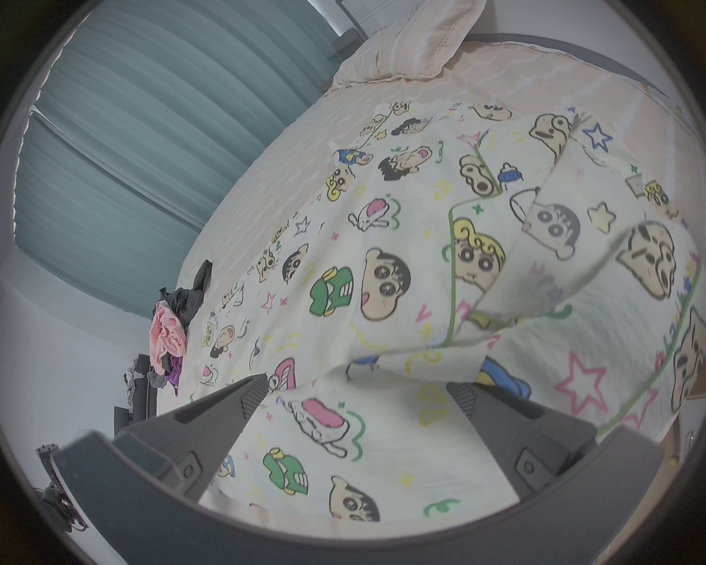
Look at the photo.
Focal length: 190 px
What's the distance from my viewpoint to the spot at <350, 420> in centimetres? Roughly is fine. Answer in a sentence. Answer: From the look of it, the spot at <350, 420> is 10 cm from the camera.
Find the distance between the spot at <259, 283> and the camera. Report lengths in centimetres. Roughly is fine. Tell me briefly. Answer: The depth of the spot at <259, 283> is 25 cm.
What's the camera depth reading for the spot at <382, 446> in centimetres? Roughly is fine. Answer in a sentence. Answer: From where the picture was taken, the spot at <382, 446> is about 9 cm away.
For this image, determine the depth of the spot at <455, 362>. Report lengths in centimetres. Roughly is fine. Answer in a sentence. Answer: In camera coordinates, the spot at <455, 362> has a depth of 8 cm.
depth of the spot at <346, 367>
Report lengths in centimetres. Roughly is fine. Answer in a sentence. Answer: In this image, the depth of the spot at <346, 367> is roughly 12 cm.
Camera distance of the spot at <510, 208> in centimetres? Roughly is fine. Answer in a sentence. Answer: From the look of it, the spot at <510, 208> is 10 cm from the camera.
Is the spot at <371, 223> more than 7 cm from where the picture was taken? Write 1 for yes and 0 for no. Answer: 1
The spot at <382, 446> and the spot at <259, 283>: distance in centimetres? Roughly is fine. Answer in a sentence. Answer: distance from the spot at <382, 446> to the spot at <259, 283> is roughly 24 cm
